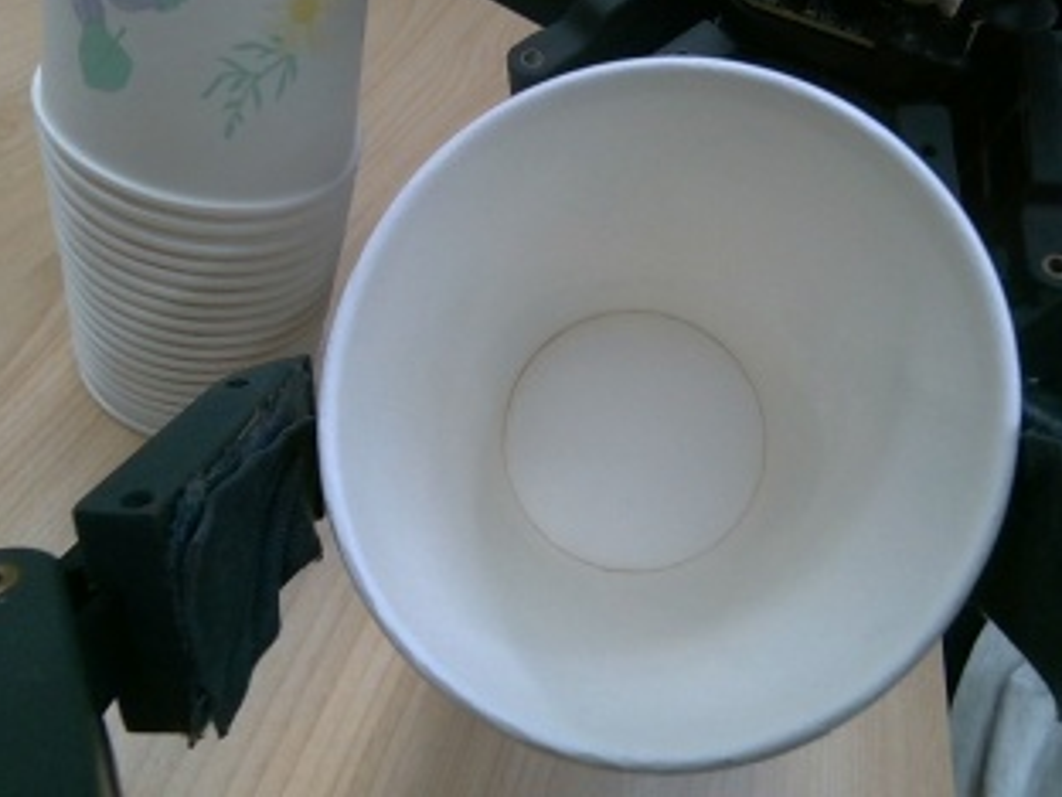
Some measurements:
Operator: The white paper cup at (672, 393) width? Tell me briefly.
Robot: The white paper cup at (672, 393) has a width of 7.3 cm.
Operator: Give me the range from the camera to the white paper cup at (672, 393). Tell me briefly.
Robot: The camera is separated from the white paper cup at (672, 393) by 12.4 cm.
